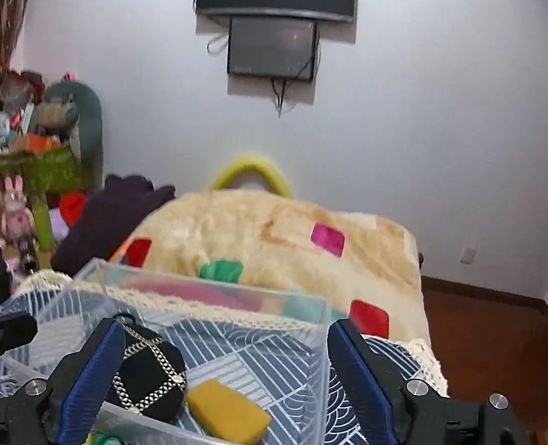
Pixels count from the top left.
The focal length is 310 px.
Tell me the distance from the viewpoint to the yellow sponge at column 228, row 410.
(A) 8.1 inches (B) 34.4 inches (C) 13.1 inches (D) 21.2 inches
A
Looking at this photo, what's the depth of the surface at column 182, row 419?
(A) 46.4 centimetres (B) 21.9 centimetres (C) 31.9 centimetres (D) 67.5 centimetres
B
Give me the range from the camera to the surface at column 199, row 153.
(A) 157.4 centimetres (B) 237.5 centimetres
A
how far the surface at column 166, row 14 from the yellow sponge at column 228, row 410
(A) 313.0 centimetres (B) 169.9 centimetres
B
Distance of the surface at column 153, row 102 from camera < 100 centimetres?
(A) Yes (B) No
B
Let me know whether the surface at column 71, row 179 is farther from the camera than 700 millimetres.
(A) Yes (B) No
A
